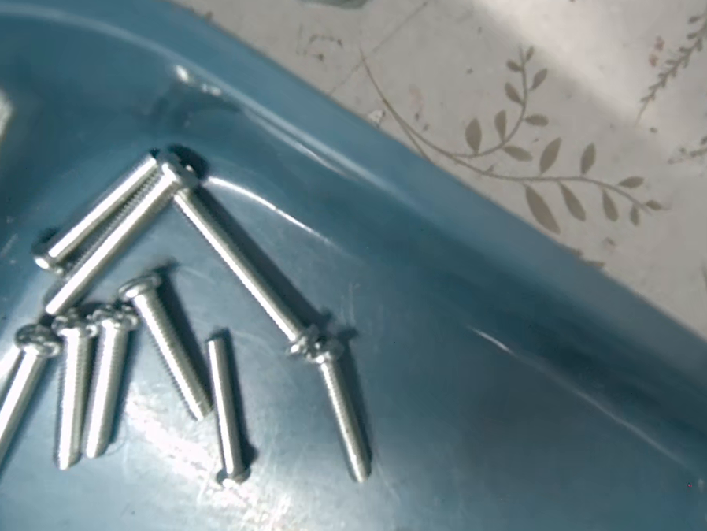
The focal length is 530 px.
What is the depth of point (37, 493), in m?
0.125
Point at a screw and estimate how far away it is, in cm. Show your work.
Position in the image: (142, 290)
Opposite edges: (135, 279), (207, 395)
Size in pixels = sqrt((207 - 135)^2 + (395 - 279)^2) = 137 px
Actual size ≈ 3.0 cm
Distance = focal length * actual size / size in pixels = 530 * 3.0 / 137 = 11.6 cm
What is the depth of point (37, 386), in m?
0.121
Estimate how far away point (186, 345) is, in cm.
12.4
